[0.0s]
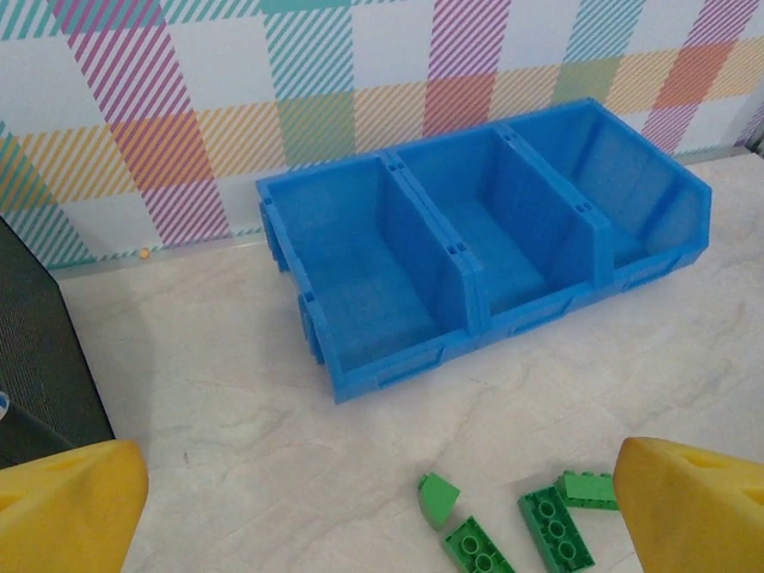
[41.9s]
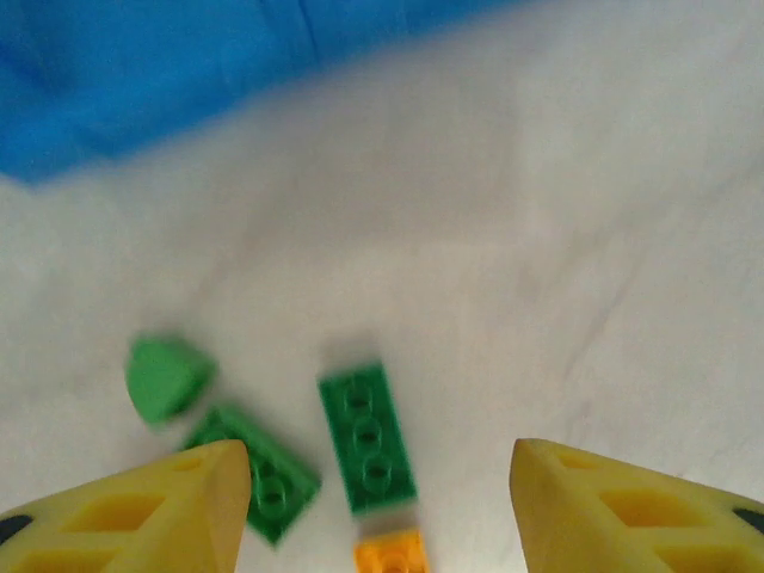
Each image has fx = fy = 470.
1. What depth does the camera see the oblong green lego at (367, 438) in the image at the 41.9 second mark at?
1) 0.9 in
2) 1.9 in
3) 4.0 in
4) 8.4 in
4
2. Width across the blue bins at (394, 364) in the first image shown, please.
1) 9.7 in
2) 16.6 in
1
